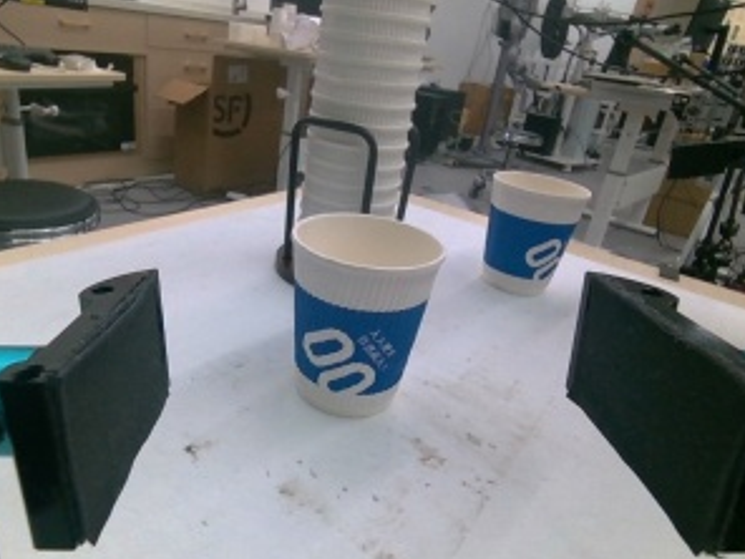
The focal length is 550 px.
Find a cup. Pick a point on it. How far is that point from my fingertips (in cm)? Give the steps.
Where the fingertips would meet: pixel (366, 332), depth ~ 11.4 cm
Cup: pixel (388, 255), depth ~ 30.2 cm
Forward = object depth - fingertip depth = 30.2 - 11.4 = 18.8 cm
Right of the fingertips ~ 2.8 cm
Down from the fingertips ~ -3.0 cm
Straight-line distance = sqrt(forward**2 + right**2 + down**2) = sqrt(18.8**2 + 2.8**2 + (-3.0)**2) = 19.2 cm
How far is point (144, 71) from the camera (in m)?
2.765
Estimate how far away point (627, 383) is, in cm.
8.9
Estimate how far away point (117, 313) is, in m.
0.085
